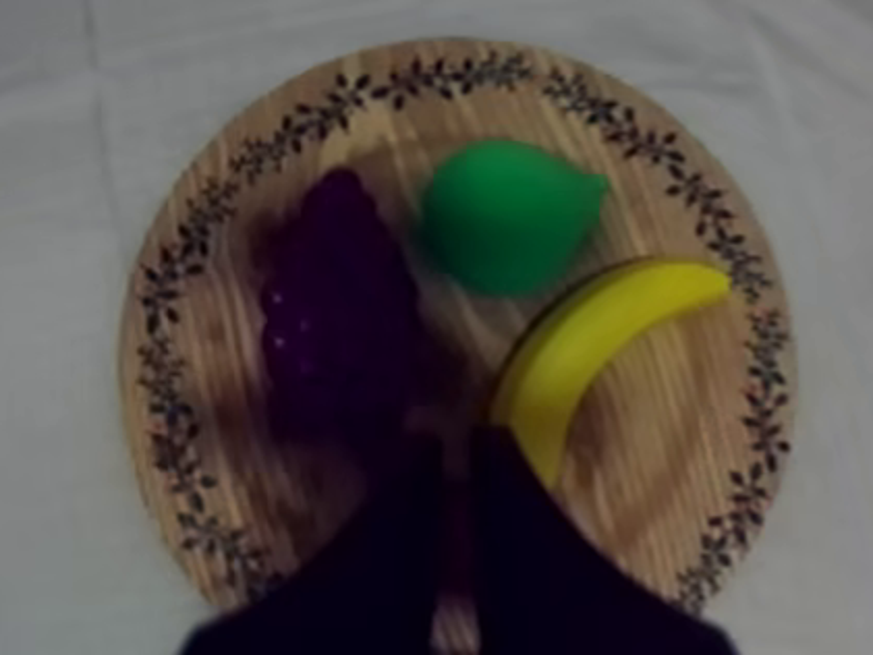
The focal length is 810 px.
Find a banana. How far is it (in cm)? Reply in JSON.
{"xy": [589, 355], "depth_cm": 32.3}
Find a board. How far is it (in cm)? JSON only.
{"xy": [193, 272], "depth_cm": 33.2}
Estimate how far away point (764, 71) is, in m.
0.40
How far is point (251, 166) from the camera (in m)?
0.35
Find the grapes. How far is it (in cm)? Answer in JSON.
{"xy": [336, 299], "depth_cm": 30.1}
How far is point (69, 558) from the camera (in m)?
0.31
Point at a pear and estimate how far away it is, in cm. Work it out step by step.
Location: (513, 212)
Opposite edges: (428, 182), (580, 254)
Span in pixels = sqrt((580 - 428)^2 + (254 - 182)^2) = 168 px
Actual span ≈ 6.8 cm
Distance from the camera = focal length * actual span / span in pixels = 810 * 6.8 / 168 = 32.8 cm
